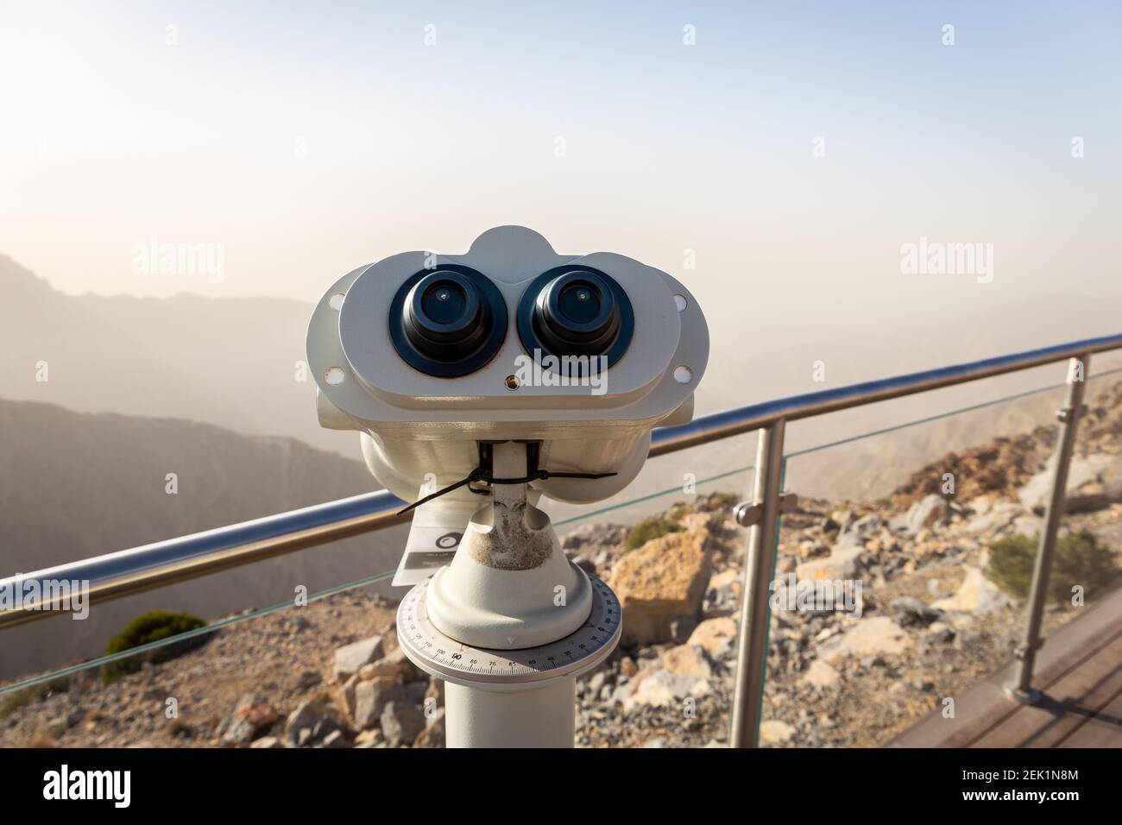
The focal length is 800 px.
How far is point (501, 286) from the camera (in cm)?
73.2
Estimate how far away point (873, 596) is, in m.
2.089
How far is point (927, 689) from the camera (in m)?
1.902
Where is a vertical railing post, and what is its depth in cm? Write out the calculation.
Location: (1049, 532)
Edge pixels: (1019, 701), (1087, 354)
Apparent size = √((1087 − 1019)² + (701 − 354)²) = 354 px
Real size ≈ 91.4 cm
Distance = focal length × real size ÷ apparent size = 800 × 91.4 ÷ 354 = 206.6 cm
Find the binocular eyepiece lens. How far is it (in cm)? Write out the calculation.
Location: (448, 321)
Edge pixels: (389, 331), (505, 310)
Apparent size = √((505 − 389)² + (331 − 310)²) = 118 px
Real size ≈ 10.3 cm
Distance = focal length × real size ÷ apparent size = 800 × 10.3 ÷ 118 = 69.8 cm
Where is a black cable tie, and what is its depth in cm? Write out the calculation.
Location: (496, 481)
Edge pixels: (397, 512), (617, 474)
Apparent size = √((617 − 397)² + (512 − 474)²) = 223 px
Real size ≈ 23.1 cm
Distance = focal length × real size ÷ apparent size = 800 × 23.1 ÷ 223 = 82.9 cm
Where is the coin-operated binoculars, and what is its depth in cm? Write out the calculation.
Location: (505, 443)
Edge pixels: (501, 743), (509, 227)
Apparent size = √((509 − 501)² + (743 − 227)²) = 516 px
Real size ≈ 49.4 cm
Distance = focal length × real size ÷ apparent size = 800 × 49.4 ÷ 516 = 76.6 cm
